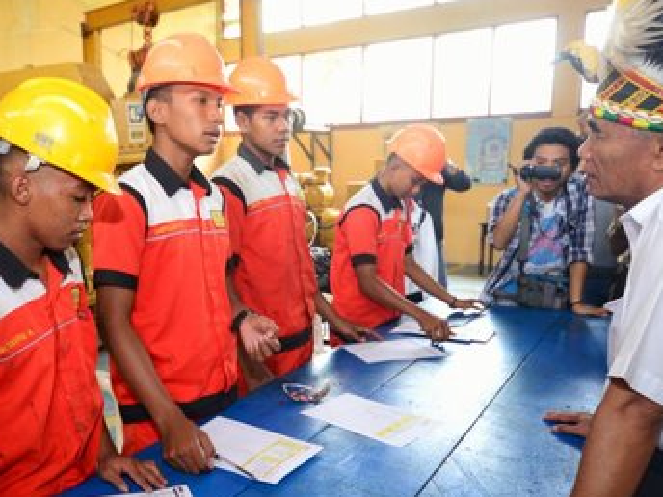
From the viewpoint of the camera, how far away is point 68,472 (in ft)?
5.07

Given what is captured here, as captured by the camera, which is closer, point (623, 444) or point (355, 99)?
point (623, 444)

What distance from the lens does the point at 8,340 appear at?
4.50 feet

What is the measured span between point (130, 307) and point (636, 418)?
1.39 m

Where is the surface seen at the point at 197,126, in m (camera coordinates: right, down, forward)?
(-0.50, -0.45, 2.08)

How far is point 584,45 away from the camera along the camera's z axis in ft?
7.00

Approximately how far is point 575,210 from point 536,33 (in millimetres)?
9044

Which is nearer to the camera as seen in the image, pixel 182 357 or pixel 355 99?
pixel 182 357

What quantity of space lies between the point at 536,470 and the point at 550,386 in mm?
752

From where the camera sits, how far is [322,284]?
8.13 metres

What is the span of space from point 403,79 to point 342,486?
1228 cm

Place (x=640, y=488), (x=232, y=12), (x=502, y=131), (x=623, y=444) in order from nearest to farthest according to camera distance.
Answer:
(x=623, y=444) < (x=640, y=488) < (x=502, y=131) < (x=232, y=12)

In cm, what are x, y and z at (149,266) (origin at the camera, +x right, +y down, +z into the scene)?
(-66, 7, 199)

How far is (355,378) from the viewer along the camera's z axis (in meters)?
2.38

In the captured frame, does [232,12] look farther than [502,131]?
Yes

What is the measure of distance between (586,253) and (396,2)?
34.4 feet

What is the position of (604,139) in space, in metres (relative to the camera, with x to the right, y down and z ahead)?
(0.63, -0.26, 1.57)

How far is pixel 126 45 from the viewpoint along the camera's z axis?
1238 centimetres

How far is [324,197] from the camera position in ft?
32.9

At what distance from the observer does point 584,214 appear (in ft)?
12.5

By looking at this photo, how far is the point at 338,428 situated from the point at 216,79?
4.25ft

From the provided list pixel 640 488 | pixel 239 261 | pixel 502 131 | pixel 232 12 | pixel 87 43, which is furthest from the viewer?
pixel 232 12

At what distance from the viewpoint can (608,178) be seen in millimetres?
1596
